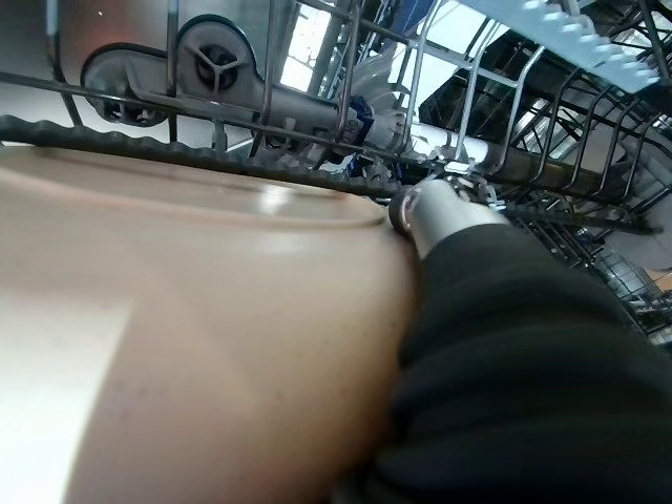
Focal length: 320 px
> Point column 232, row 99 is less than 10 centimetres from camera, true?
no
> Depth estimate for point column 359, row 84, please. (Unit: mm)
Around 183 millimetres.
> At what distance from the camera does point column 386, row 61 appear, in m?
I'd estimate 0.18 metres.
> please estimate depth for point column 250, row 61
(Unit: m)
I'd say 0.15 metres.
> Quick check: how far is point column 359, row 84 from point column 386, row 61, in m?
Estimated: 0.02 metres.
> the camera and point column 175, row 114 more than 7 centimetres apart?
yes
